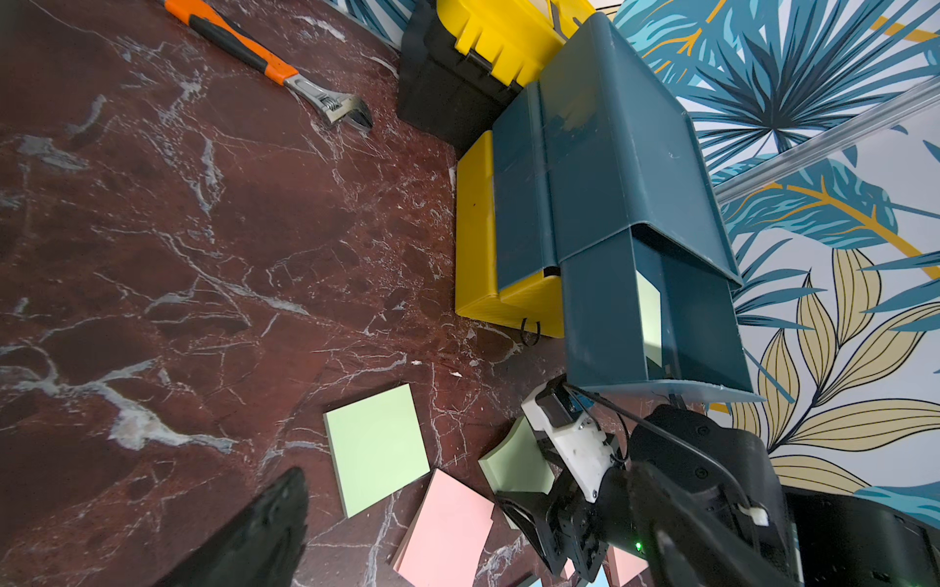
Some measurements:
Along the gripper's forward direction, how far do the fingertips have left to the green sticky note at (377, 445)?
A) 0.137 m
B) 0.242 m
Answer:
A) 0.137 m
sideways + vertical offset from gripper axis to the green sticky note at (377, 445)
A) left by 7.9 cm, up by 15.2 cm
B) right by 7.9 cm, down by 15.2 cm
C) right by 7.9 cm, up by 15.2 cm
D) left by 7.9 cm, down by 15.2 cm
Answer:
D) left by 7.9 cm, down by 15.2 cm
